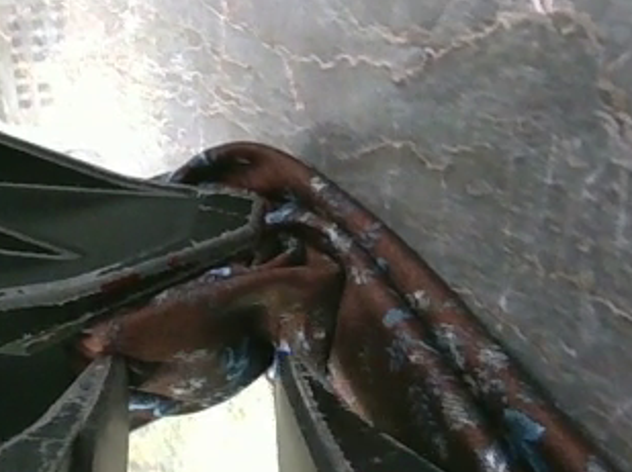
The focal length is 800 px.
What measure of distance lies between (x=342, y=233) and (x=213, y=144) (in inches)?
2.49

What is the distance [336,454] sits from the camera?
0.095 m

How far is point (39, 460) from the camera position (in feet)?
0.293

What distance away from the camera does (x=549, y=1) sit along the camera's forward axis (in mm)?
99

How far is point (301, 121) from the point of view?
0.155 meters

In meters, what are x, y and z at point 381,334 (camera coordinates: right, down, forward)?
(0.010, 0.016, 0.134)

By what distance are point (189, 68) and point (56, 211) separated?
5.9 centimetres

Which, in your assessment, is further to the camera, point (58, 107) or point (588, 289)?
point (58, 107)

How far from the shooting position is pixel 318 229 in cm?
14.6

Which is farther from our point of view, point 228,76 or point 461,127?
point 228,76

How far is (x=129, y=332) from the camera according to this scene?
0.443 feet

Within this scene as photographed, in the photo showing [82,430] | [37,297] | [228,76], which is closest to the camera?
[82,430]

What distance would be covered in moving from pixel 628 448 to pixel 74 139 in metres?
0.262

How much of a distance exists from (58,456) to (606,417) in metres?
0.069

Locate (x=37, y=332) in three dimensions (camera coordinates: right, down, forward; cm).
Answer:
(-4.7, 1.6, 13.1)

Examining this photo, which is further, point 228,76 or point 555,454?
point 228,76

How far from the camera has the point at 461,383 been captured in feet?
0.404

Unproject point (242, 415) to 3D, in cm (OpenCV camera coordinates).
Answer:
(-2.1, 5.1, 22.6)

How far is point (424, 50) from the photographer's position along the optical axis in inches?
4.71

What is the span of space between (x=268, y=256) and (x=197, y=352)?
0.076ft

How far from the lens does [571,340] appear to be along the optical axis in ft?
0.358

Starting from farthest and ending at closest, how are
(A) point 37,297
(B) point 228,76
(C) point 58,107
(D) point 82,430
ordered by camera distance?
1. (C) point 58,107
2. (B) point 228,76
3. (A) point 37,297
4. (D) point 82,430

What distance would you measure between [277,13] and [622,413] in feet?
0.304
